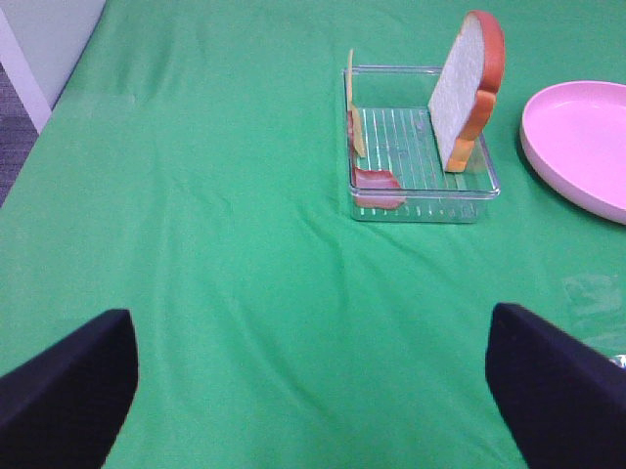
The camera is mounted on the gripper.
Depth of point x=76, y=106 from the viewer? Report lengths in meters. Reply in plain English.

Measured from the camera, point x=76, y=106 is 0.560 m away.

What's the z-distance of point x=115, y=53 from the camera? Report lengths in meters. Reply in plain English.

The depth of point x=115, y=53 is 0.630 m.

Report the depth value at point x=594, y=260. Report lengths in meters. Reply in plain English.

The depth of point x=594, y=260 is 0.441 m.

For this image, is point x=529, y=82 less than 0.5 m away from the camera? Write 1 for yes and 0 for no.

0

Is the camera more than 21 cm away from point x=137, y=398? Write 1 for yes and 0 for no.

1

